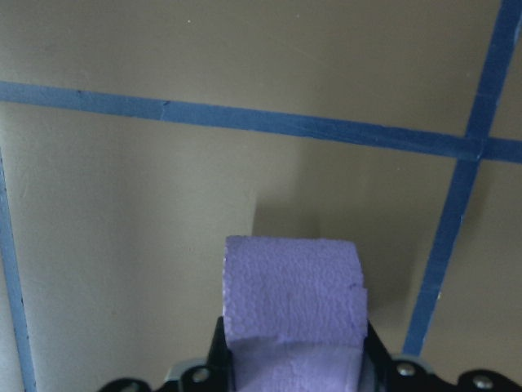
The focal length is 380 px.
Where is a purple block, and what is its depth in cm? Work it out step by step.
Position in the image: (294, 293)
Edge pixels: (223, 314), (366, 314)
Size in the image = 366 − 223 = 143 px
Real size ≈ 5.3 cm
Depth = focal length × real size / size in the image = 380 × 5.3 / 143 = 14.1 cm
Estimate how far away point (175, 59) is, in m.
0.171
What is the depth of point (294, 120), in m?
0.172
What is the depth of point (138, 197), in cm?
19.7
